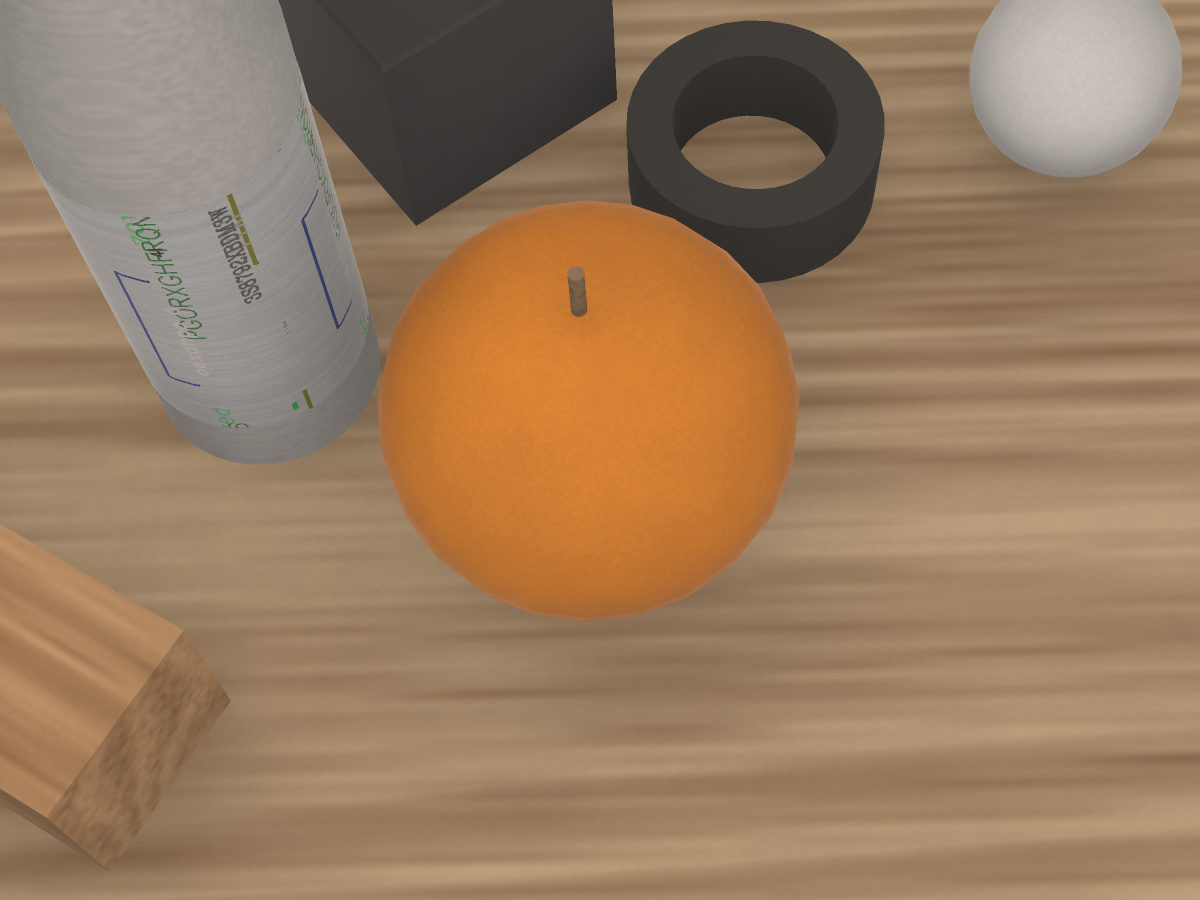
Distance (the ball at pixel x=1075, y=81, the surface at x=5, y=544) ... 20.5 centimeters
distance camera to the surface at x=292, y=739 ... 31.0 centimeters
camera-nearest of the surface at x=469, y=316 and the surface at x=126, y=501 ... the surface at x=469, y=316
the surface at x=126, y=501–the surface at x=292, y=739 distance ... 5.8 centimeters
the ball at pixel x=1075, y=81 depth ... 32.5 centimeters
